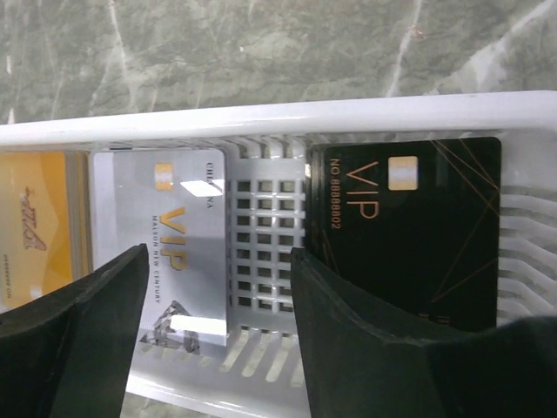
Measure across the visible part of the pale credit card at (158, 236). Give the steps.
True span ≈ 8.6 cm
Endpoints: (157, 150), (161, 344)
Span in pixels = √((161 - 157)² + (344 - 150)²) = 194 px
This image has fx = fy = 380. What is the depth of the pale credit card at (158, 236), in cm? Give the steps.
Distance = focal length × true span / span in pixels = 380 × 8.6 / 194 = 16.8 cm
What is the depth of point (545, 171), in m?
0.105
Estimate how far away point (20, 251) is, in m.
0.202
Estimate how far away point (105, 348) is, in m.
0.101
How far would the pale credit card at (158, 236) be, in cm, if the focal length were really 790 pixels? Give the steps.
Distance = focal length × true span / span in pixels = 790 × 8.6 / 194 = 35.0 cm
